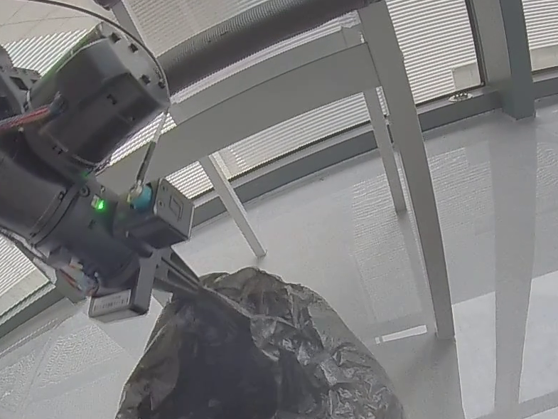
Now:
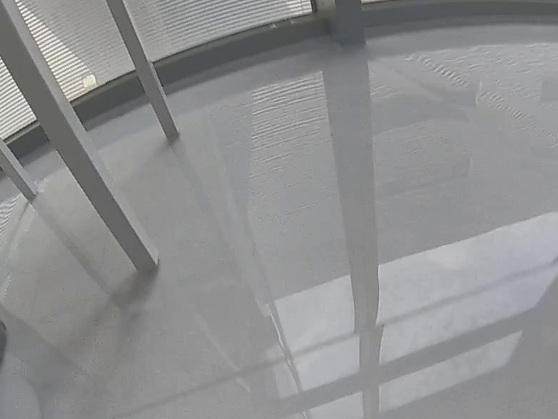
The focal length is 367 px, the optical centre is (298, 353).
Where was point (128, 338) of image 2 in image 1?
[448, 397]
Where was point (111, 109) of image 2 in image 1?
[310, 174]
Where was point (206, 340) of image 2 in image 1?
[521, 401]
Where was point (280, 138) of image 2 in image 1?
[510, 221]
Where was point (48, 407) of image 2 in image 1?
out of view
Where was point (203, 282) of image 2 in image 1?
[501, 353]
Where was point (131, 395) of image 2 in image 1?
out of view
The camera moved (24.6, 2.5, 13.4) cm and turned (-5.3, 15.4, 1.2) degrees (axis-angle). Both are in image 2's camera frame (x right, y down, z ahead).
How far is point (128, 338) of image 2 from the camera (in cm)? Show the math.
Same point in image 1: (448, 397)
Lens distortion: too large to triangulate
Estimated depth ≈ 36.3 cm
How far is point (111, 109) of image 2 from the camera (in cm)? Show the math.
Same point in image 1: (310, 174)
Lens distortion: too large to triangulate
Estimated depth ≈ 77.6 cm
